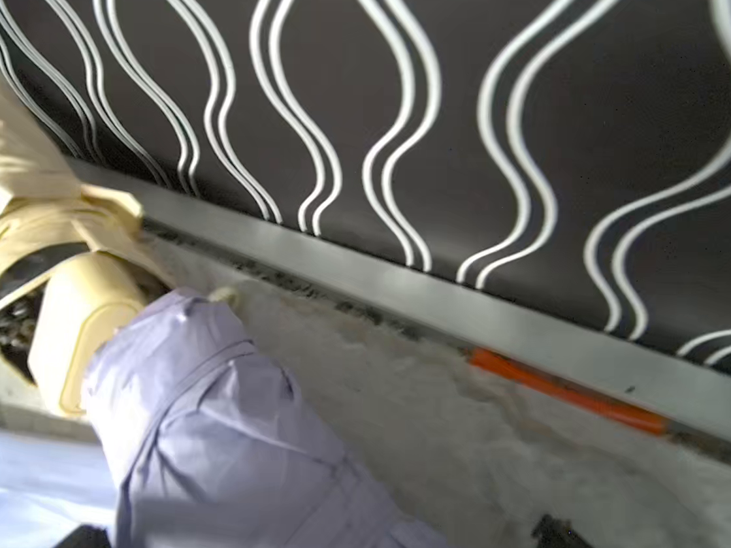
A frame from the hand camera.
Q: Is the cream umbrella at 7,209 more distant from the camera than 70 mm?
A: Yes
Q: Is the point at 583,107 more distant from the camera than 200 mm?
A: No
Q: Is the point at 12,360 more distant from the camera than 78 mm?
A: Yes
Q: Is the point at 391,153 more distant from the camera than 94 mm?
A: Yes
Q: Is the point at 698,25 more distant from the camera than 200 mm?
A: No
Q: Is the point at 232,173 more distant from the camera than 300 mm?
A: No
